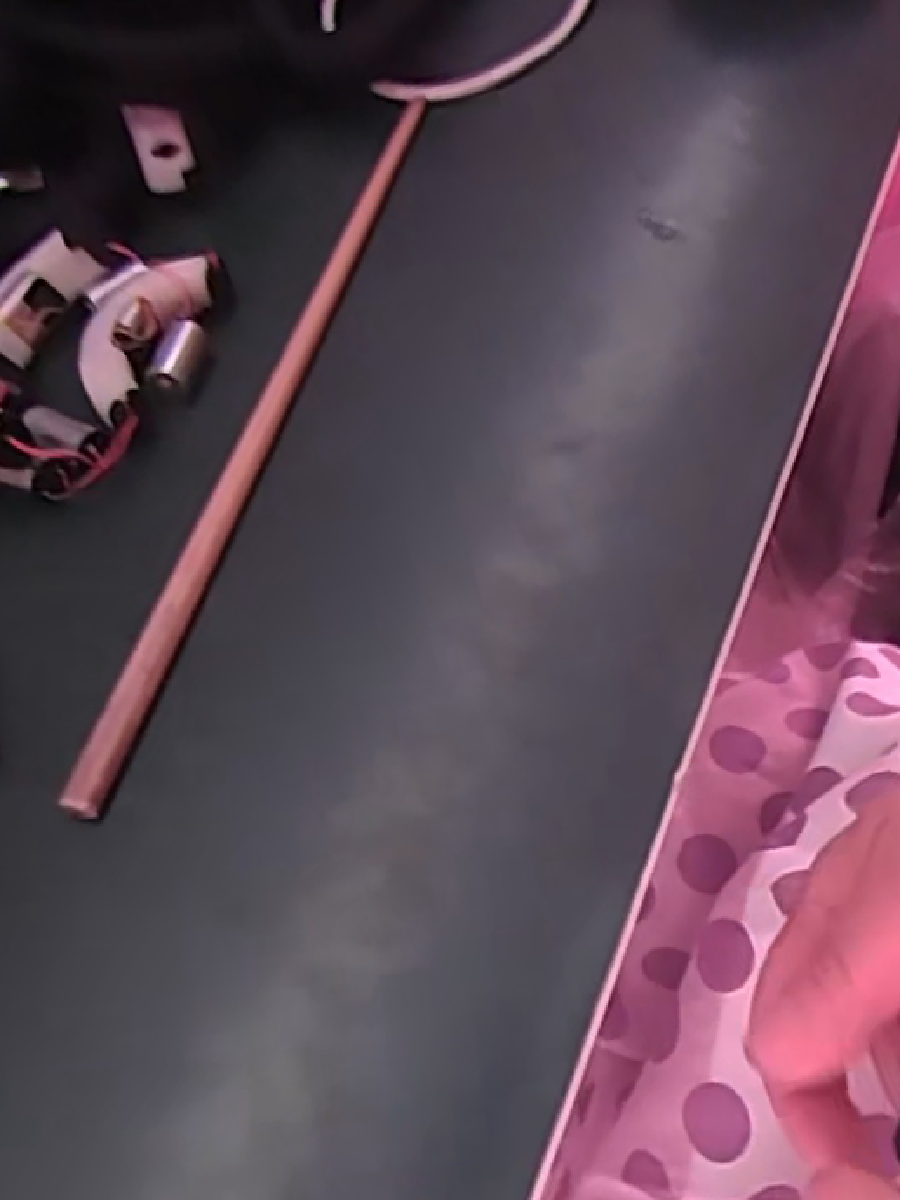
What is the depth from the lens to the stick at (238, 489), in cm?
28.9
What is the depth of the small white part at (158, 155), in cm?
32.1
